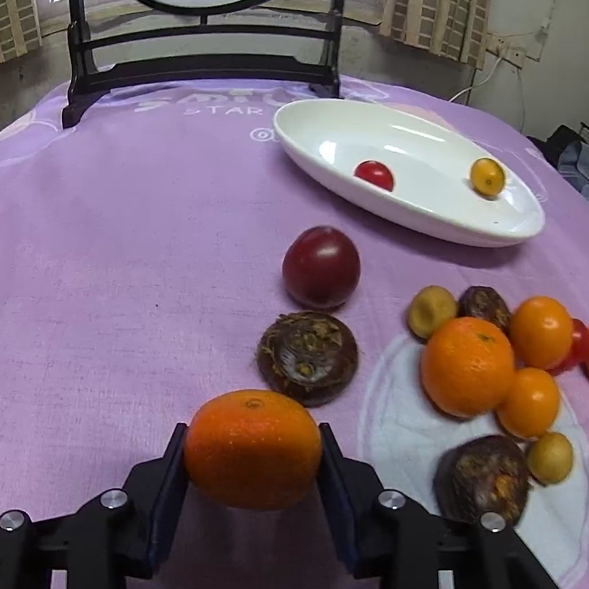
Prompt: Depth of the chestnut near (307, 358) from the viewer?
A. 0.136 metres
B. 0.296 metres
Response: A.

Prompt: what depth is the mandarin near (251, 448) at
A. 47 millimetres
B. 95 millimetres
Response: B.

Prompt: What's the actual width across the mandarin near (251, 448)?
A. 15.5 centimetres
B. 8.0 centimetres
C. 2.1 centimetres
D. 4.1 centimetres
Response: D.

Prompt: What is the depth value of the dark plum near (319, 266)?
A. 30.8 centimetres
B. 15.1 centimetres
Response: B.

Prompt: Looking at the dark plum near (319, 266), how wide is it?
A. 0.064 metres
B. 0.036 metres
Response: B.

